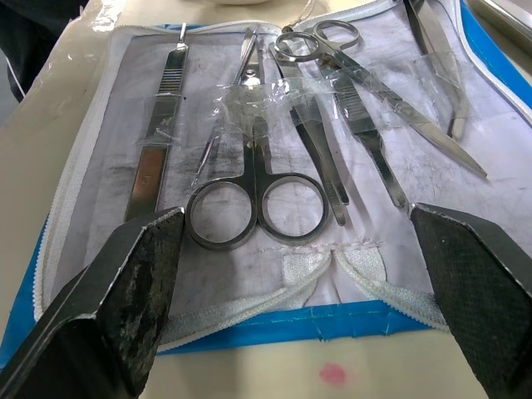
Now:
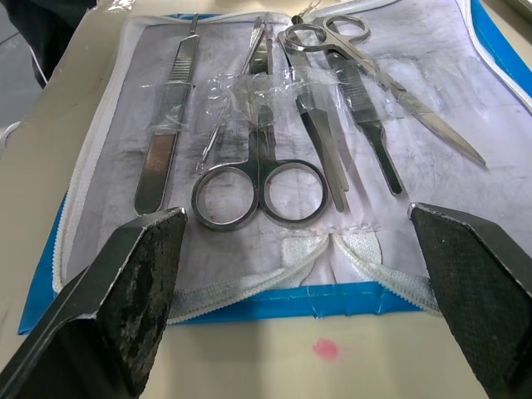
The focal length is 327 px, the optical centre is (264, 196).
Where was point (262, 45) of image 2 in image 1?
[253, 56]
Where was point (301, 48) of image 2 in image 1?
[292, 59]
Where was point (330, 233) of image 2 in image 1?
[332, 250]
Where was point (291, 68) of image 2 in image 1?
[284, 79]
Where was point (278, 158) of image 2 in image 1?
[274, 171]
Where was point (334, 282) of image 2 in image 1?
[339, 301]
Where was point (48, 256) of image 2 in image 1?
[28, 285]
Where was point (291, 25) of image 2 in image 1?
[281, 34]
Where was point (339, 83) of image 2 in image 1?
[334, 92]
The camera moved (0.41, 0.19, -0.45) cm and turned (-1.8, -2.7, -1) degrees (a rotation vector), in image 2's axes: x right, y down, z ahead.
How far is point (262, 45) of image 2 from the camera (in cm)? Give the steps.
In image 1: (253, 56)
Lens distortion: small
With the camera's turn undone = (253, 56) rotated by (1.8, 2.7, 1) degrees = (271, 44)
Parallax in x = 271 - 262 = 9 px, too small to triangulate
Depth ≈ 16.0 cm
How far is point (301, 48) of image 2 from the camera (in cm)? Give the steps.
In image 1: (292, 59)
Lens distortion: small
With the camera's turn undone = (292, 59) rotated by (1.8, 2.7, 1) degrees = (311, 47)
Parallax in x = 311 - 301 = 10 px
Pixels from centre = 311 - 264 = 47 px
Depth = (focal length · move right - pixels from centre · move ahead) / parallax = (327 · 0.41 - 47 · (-0.45)) / 10 = (134.07 - (-21.15)) / 10 = 155.22 / 10 = 15.5 cm
